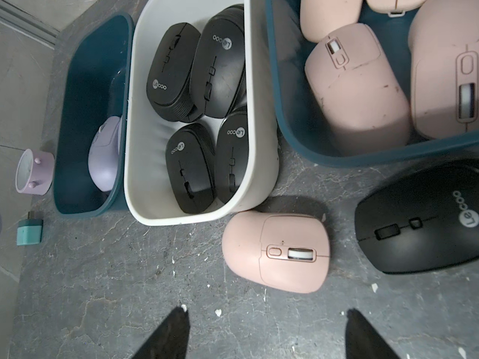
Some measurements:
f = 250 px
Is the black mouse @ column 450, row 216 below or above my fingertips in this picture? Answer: Above
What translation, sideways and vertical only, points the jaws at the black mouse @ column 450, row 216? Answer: Right: 10.8 cm; up: 0.1 cm
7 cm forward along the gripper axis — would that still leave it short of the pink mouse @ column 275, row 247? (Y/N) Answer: Y
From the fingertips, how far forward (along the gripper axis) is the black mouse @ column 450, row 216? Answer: 6.3 cm
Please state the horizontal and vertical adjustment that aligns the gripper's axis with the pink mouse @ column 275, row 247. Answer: Right: 0.4 cm; down: 4.9 cm
